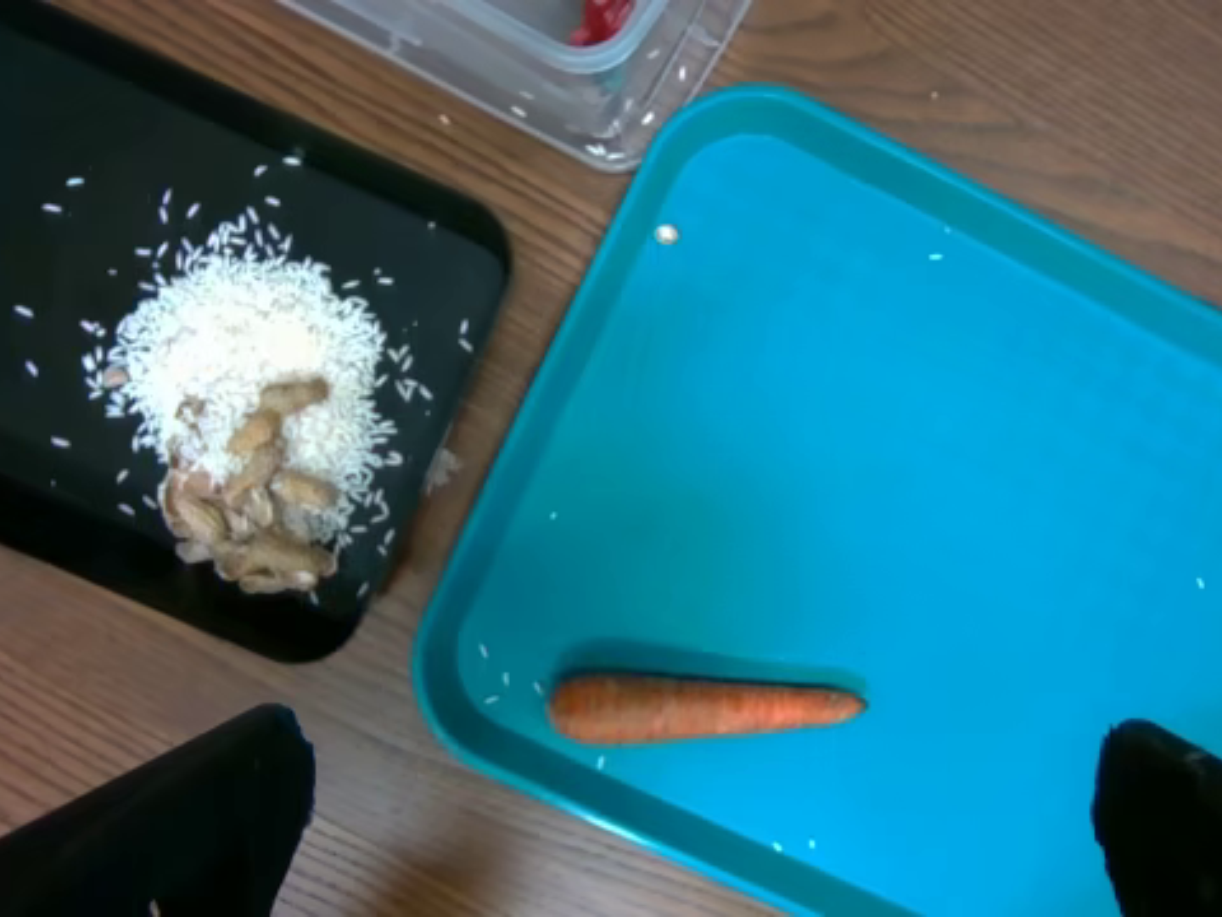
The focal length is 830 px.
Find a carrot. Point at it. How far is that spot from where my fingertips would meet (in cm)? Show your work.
Where the fingertips would meet: at (696, 754), depth ~ 9.5 cm
Carrot: at (609, 709), depth ~ 32.6 cm
Forward = object depth - fingertip depth = 32.6 - 9.5 = 23.1 cm
Right of the fingertips ~ -3.7 cm
Down from the fingertips ~ 6.4 cm
Total distance = sqrt(forward**2 + right**2 + down**2) = sqrt(23.1**2 + (-3.7)**2 + 6.4**2) = 24.3 cm
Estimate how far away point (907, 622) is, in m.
0.354
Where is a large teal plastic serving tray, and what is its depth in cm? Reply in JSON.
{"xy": [910, 467], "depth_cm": 35.2}
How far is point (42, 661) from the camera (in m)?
0.337
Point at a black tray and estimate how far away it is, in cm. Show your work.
Pixel: (36, 103)
Edge pixels: (32, 554), (226, 91)
Size in pixels = sqrt((226 - 32)**2 + (554 - 91)**2) = 502 px
Real size ~ 20.1 cm
Distance from the camera = focal length * real size / size in pixels = 830 * 20.1 / 502 = 33.2 cm
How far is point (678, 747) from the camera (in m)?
0.351
